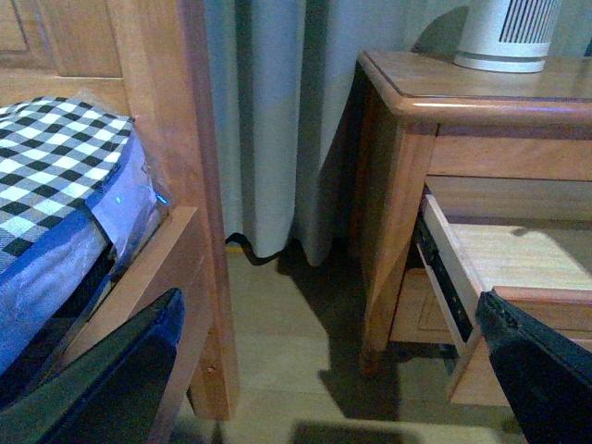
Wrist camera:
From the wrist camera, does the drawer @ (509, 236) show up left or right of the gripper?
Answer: right
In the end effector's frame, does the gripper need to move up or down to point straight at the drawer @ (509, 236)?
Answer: down
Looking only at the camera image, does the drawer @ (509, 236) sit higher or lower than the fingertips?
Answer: higher
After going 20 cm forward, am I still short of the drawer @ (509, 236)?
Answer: yes
